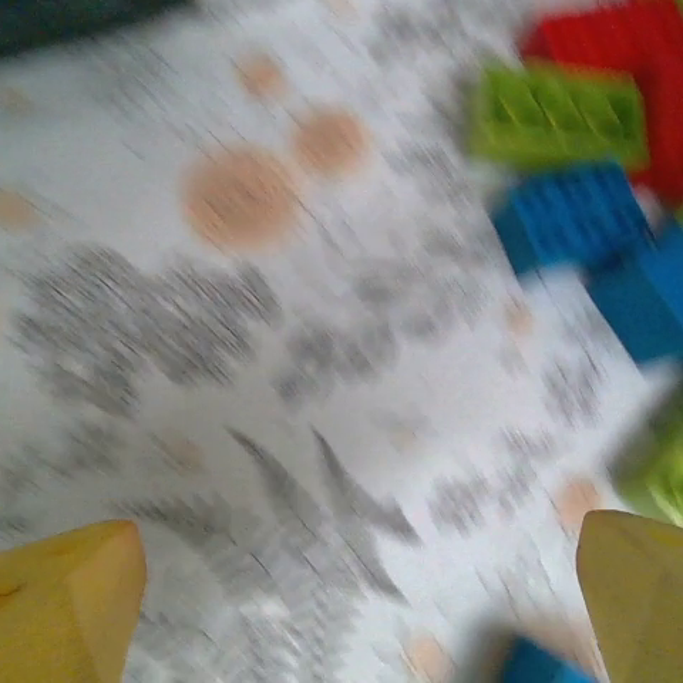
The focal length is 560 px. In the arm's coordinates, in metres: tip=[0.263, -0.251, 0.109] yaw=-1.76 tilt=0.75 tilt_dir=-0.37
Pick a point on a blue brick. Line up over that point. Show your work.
Blue brick: at (532, 655)
Going straight down, the gripper lands at: (314, 526)
Error right in the picture ≈ 0.069 m
Error up in the picture ≈ -0.041 m
Picture right, in the arm's axes = (cos(yaw), sin(yaw)) = (cos(-1.76), sin(-1.76)) = (-0.188, -0.982)
Picture up, in the arm's axes = (-sin(yaw), cos(yaw)) = (0.982, -0.188)
Move = error right * picture right + error up * picture up = 0.069 * (-0.188, -0.982) + (-0.041) * (0.982, -0.188) = (-0.053, -0.060) m
Target = tip + move = (0.263, -0.251) + (-0.053, -0.060) = (0.210, -0.311) m
Length of the move = sqrt((-0.053)^2 + (-0.060)^2) = 0.080 m
Lined up before moving (within 0.02 m)? 0.080 >= 0.02, so no
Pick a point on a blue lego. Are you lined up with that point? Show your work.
Blue lego: at (678, 302)
Going straight down, the gripper lands at: (314, 526)
Error right in the picture ≈ 0.118 m
Error up in the picture ≈ 0.069 m
Picture right, in the arm's axes = (cos(yaw), sin(yaw)) = (cos(-1.76), sin(-1.76)) = (-0.188, -0.982)
Picture up, in the arm's axes = (-sin(yaw), cos(yaw)) = (0.982, -0.188)
Move = error right * picture right + error up * picture up = 0.118 * (-0.188, -0.982) + 0.069 * (0.982, -0.188) = (0.046, -0.129) m
Target = tip + move = (0.263, -0.251) + (0.046, -0.129) = (0.309, -0.380) m
Length of the move = sqrt(0.046^2 + (-0.129)^2) = 0.137 m
Lined up (within 0.02 m)? 0.137 >= 0.02, so no
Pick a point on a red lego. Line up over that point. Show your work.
Red lego: at (623, 36)
Going straight down, the gripper lands at: (314, 526)
Error right in the picture ≈ 0.123 m
Error up in the picture ≈ 0.186 m
Picture right, in the arm's axes = (cos(yaw), sin(yaw)) = (cos(-1.76), sin(-1.76)) = (-0.188, -0.982)
Picture up, in the arm's axes = (-sin(yaw), cos(yaw)) = (0.982, -0.188)
Move = error right * picture right + error up * picture up = 0.123 * (-0.188, -0.982) + 0.186 * (0.982, -0.188) = (0.160, -0.156) m
Target = tip + move = (0.263, -0.251) + (0.160, -0.156) = (0.423, -0.407) m
Length of the move = sqrt(0.160^2 + (-0.156)^2) = 0.223 m
Lined up before moving (within 0.02 m)? 0.223 >= 0.02, so no
